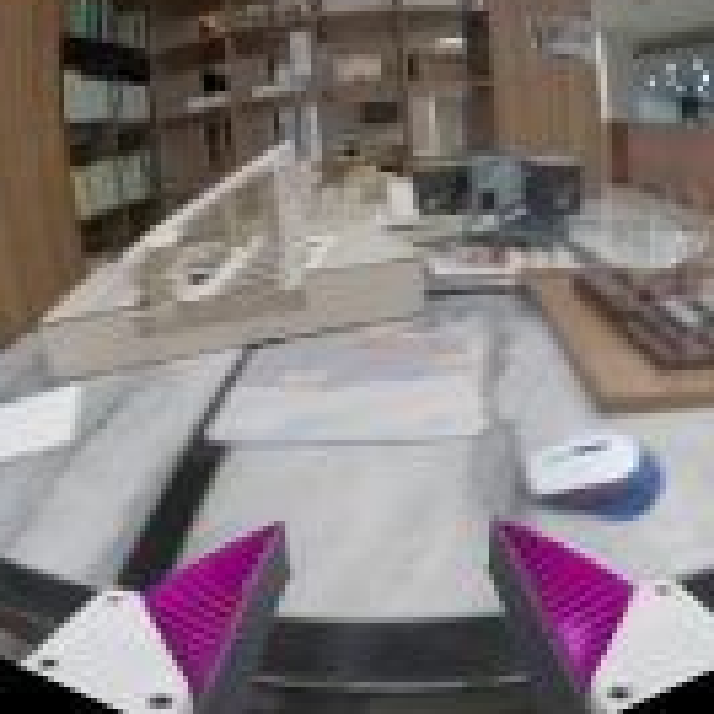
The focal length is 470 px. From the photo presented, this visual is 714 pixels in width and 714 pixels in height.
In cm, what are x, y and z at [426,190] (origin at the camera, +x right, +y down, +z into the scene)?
(13.4, -32.2, 86.4)

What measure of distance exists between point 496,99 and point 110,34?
233.8 cm

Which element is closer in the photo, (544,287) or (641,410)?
(641,410)

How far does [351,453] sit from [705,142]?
21.430 ft

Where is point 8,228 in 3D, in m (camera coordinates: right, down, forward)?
(-1.387, -0.498, 1.413)

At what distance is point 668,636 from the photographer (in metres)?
0.069

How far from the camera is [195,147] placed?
3.336m

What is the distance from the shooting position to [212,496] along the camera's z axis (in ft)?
1.169

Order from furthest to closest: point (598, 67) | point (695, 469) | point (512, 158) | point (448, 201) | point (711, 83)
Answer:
1. point (711, 83)
2. point (598, 67)
3. point (448, 201)
4. point (512, 158)
5. point (695, 469)

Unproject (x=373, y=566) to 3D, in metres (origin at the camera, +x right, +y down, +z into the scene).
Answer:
(0.010, 0.135, 0.283)

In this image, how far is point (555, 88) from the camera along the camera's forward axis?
235.4 centimetres

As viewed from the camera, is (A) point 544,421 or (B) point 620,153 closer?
(A) point 544,421

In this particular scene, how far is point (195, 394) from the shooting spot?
514 millimetres

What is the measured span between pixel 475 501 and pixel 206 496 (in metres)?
0.211

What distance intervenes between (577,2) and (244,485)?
3.250 meters

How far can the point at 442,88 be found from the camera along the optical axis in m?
2.847

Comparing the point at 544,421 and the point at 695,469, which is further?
the point at 544,421

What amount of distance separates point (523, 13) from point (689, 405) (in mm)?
2873

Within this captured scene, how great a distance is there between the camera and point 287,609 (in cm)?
25.7

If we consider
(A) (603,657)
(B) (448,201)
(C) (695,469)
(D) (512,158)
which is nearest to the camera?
(A) (603,657)

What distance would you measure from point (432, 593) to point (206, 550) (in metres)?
0.160

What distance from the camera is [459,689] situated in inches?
7.84

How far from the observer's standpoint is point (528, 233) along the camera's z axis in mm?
818
